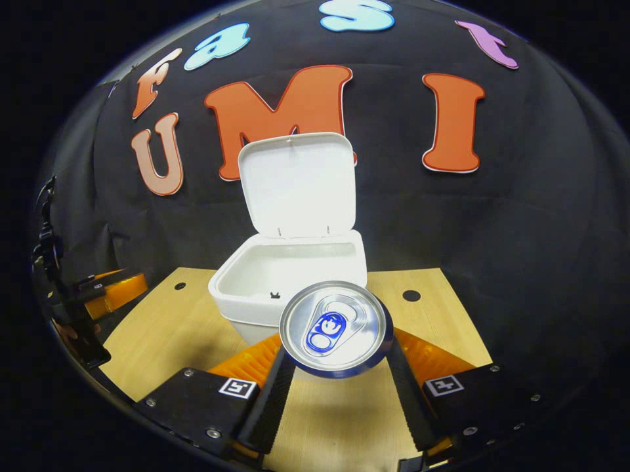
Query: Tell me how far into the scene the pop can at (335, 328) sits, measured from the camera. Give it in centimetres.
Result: The depth is 10.5 centimetres.
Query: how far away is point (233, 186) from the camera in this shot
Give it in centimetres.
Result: Approximately 50.0 centimetres.
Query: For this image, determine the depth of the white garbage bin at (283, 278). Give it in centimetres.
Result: About 41.3 centimetres from the camera.
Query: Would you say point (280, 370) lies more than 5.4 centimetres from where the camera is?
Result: Yes.
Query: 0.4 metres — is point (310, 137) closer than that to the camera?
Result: Yes.
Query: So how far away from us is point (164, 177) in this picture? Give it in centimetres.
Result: About 50.2 centimetres.
